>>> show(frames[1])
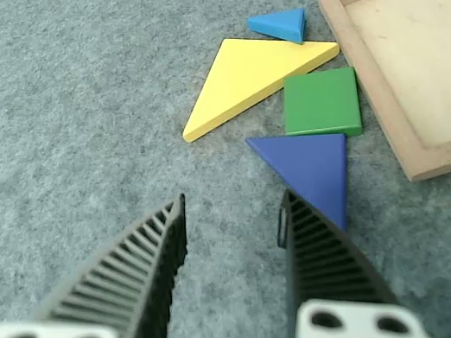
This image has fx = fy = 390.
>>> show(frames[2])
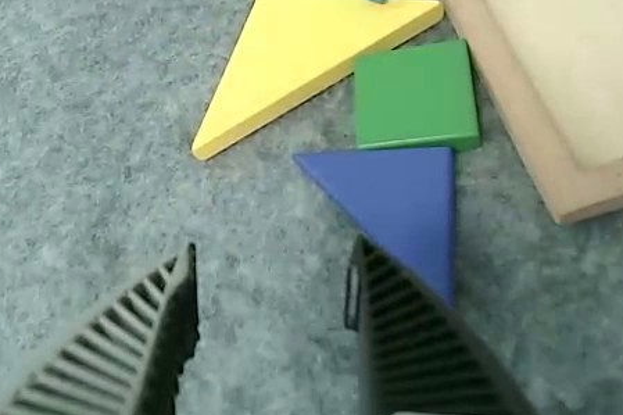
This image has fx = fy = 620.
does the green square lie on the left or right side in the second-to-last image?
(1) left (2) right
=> (2) right
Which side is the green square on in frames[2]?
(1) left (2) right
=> (2) right
